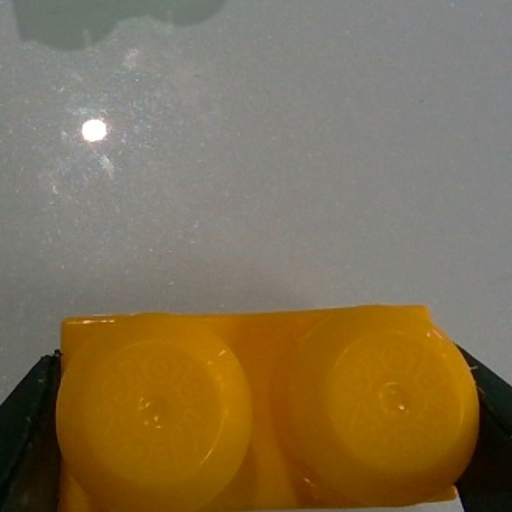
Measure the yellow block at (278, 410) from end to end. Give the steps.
Real size ~ 5.6 cm
Endpoints: (56, 418), (476, 404)
Size in the image = sqrt((476 - 56)**2 + (418 - 404)**2) = 420 px
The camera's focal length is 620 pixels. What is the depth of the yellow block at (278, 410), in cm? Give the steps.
Distance = focal length * real size / size in the image = 620 * 5.6 / 420 = 8.3 cm
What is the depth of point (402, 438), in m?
0.079
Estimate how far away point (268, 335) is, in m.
0.090
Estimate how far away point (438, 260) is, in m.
0.158
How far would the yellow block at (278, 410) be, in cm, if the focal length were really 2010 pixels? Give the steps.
Distance = focal length * real size / size in the image = 2010 * 5.6 / 420 = 26.8 cm
